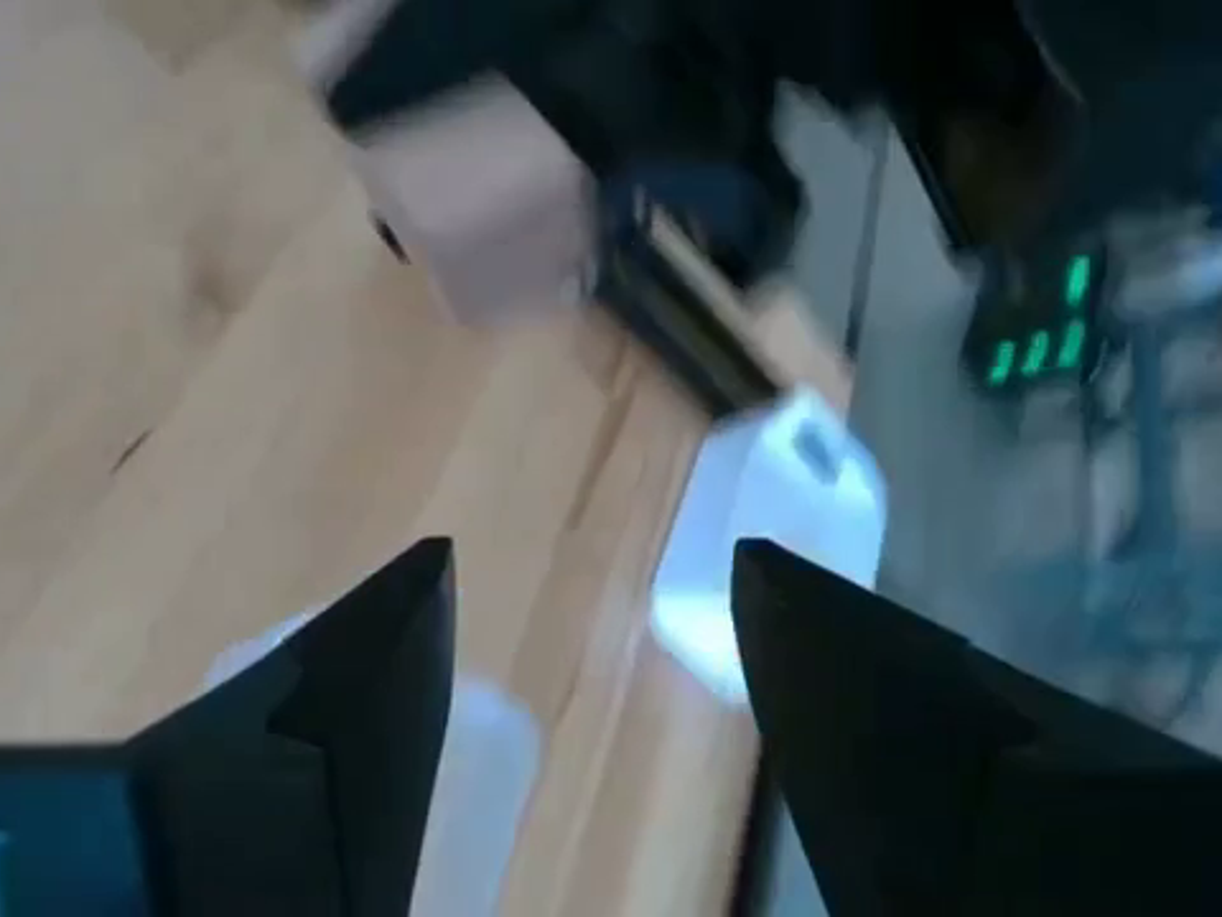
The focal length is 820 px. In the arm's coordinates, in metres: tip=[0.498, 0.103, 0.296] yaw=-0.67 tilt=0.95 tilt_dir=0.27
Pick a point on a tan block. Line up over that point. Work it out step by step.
Tan block: at (487, 217)
Where the gripper would land: (52, 698)
Offset right in the picture ≈ -0.006 m (measured in the arm's xy plane; from this camera angle, the point appears right of the landing spot)
Offset up in the picture ≈ 0.064 m
Picture right, in the arm's axes = (cos(yaw), sin(yaw)) = (cos(-0.67), sin(-0.67)) = (0.784, -0.621)
Picture up, in the arm's axes = (-sin(yaw), cos(yaw)) = (0.621, 0.784)
Move = offset right × picture right + offset up × picture up = -0.006 × (0.784, -0.621) + 0.064 × (0.621, 0.784) = (0.035, 0.054) m
New position = tip + move = (0.498, 0.103) + (0.035, 0.054) = (0.533, 0.157) m
Distance to move = √(0.035² + 0.054²) = 0.064 m
Lined up already (within 0.02 m)? 0.064 ≥ 0.02, so no
